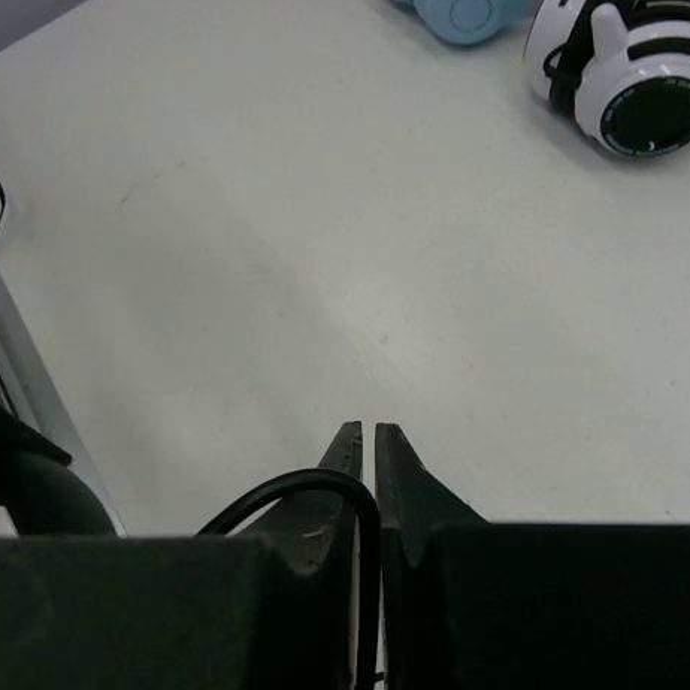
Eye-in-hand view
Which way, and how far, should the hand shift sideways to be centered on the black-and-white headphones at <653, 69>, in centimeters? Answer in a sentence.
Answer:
Centering the tool tip on the black-and-white headphones at <653, 69> calls for a sideways translation of 17.5 centimeters right.
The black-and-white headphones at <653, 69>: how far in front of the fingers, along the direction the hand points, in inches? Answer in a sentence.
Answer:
Along the gripper's pointing direction, the black-and-white headphones at <653, 69> lies ahead of the fingertips by 10.8 inches.
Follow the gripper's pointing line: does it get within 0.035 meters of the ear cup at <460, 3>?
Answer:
No.
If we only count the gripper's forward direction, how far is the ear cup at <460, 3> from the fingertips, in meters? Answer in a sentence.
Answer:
The axial distance from the jaws to the ear cup at <460, 3> is 0.406 meters.
